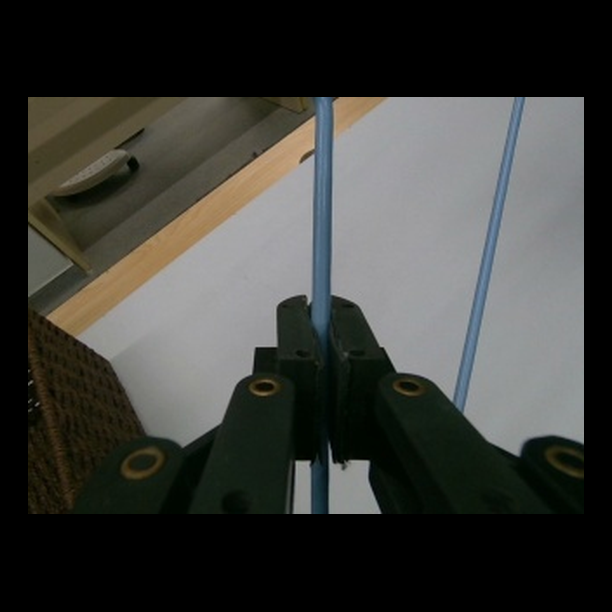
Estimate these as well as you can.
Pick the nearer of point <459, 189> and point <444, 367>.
point <444, 367>
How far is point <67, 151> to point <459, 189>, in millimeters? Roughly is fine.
1226
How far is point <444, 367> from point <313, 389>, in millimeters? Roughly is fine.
249
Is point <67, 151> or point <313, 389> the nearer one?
point <313, 389>
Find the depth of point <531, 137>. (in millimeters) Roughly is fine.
413
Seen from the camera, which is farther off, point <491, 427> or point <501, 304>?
point <501, 304>
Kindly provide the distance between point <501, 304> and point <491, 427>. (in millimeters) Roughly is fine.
103
